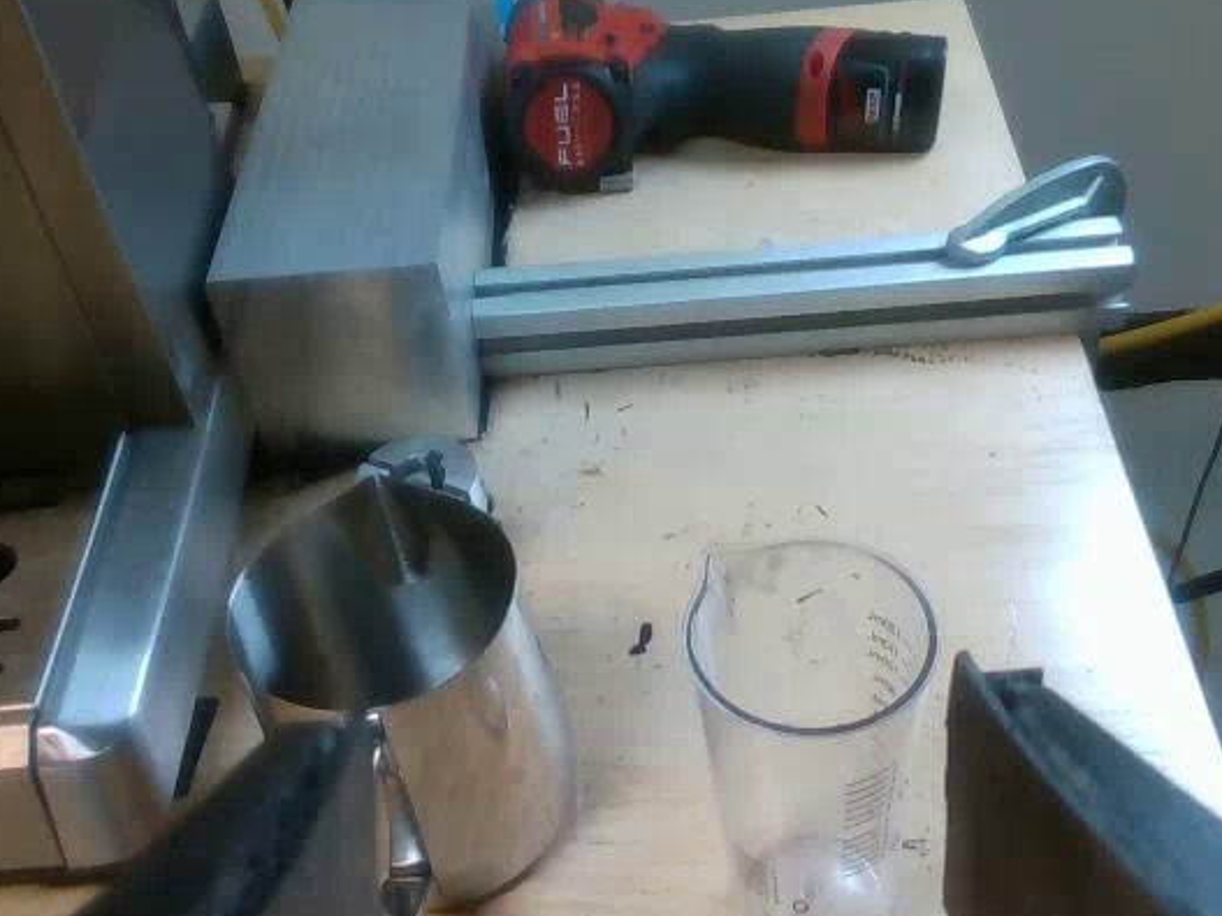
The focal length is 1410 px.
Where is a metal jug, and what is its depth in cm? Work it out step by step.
Pixel: (374, 615)
Edge pixels: (315, 509), (521, 870)
Span in the image = sqrt((521 - 315)^2 + (870 - 509)^2) = 416 px
Physical span: about 11.2 cm
Depth = focal length * physical span / span in the image = 1410 * 11.2 / 416 = 38.0 cm
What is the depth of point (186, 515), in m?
0.433
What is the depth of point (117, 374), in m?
0.443
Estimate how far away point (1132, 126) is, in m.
1.305
